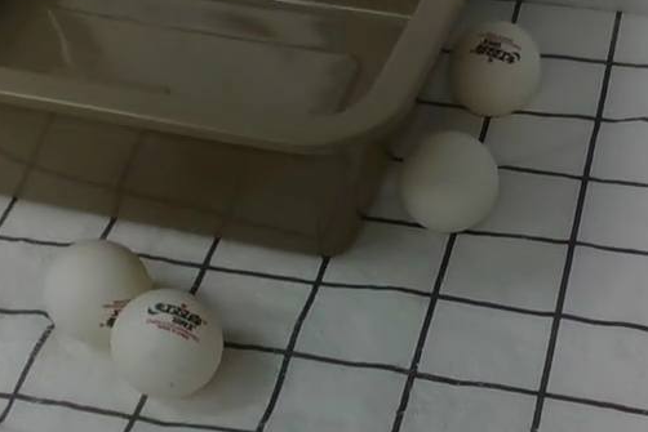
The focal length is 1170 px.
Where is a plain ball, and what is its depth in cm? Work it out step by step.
Pixel: (448, 172)
Endpoints: (414, 218), (485, 147)
Apparent span = √((485 − 414)² + (218 − 147)²) = 100 px
True span ≈ 3.9 cm
Distance from the camera = focal length × true span ÷ apparent span = 1170 × 3.9 ÷ 100 = 45.6 cm
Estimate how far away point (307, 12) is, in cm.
58.1
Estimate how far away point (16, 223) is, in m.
0.499
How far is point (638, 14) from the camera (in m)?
0.562
